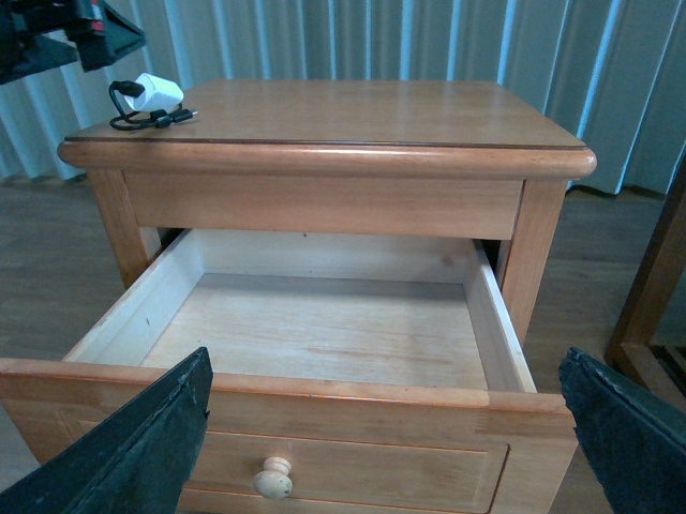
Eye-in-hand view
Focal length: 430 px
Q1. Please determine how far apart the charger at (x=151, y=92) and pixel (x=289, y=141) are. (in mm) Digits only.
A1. 154

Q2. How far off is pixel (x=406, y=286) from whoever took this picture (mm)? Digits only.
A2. 523

